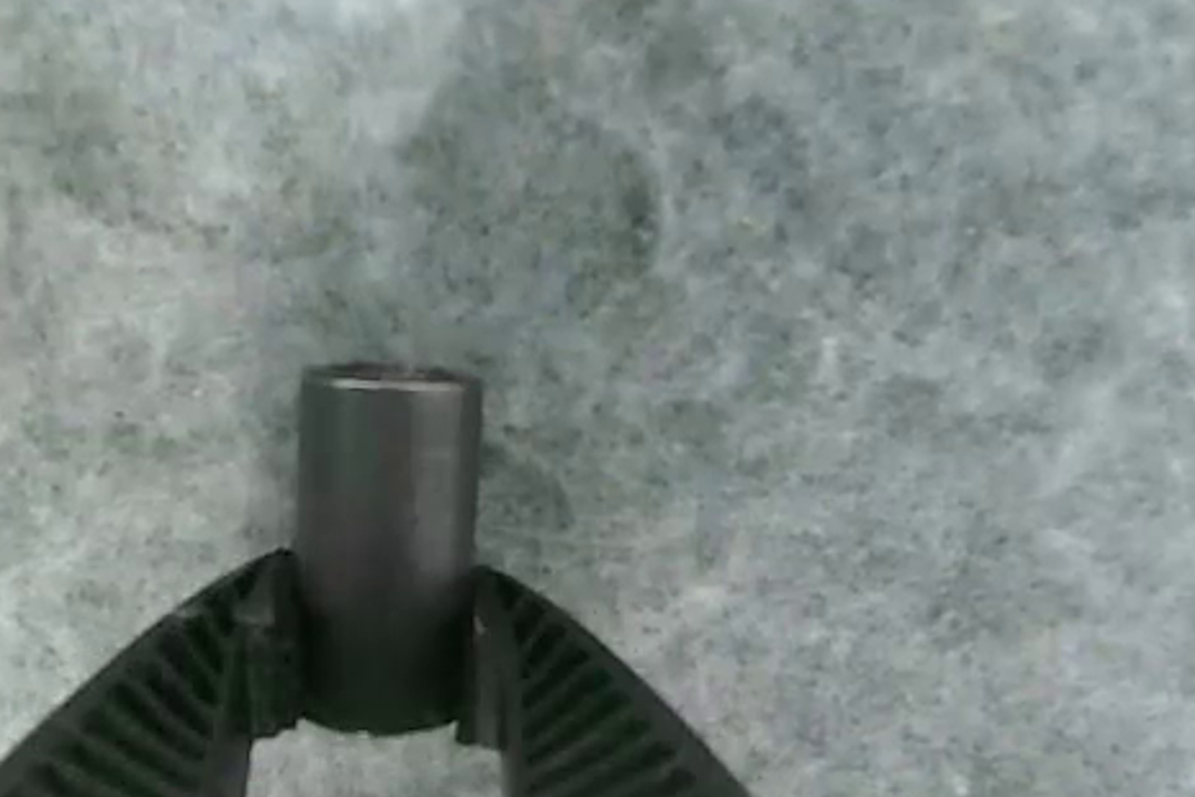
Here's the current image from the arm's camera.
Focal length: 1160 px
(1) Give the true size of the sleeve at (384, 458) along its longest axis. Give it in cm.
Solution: 3.7
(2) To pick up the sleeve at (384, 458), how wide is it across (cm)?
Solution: 1.9
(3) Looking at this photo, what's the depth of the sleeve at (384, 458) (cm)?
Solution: 11.4
